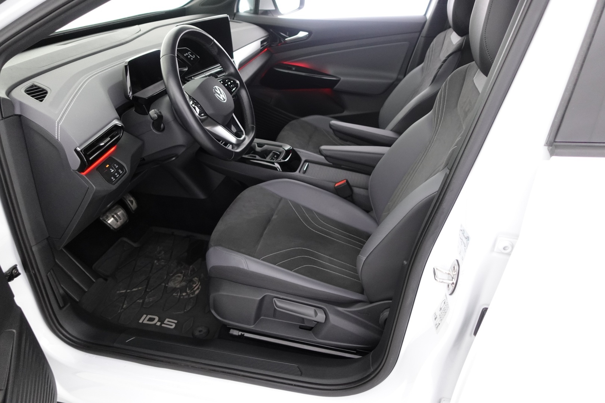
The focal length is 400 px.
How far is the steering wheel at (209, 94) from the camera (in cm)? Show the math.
Opposite edges: (173, 28), (238, 158)
Physical size ≈ 39.7 cm
Size in pixels = √((238 − 173)² + (158 − 28)²) = 145 px
Distance from the camera = focal length × physical size ÷ size in pixels = 400 × 39.7 ÷ 145 = 109.5 cm
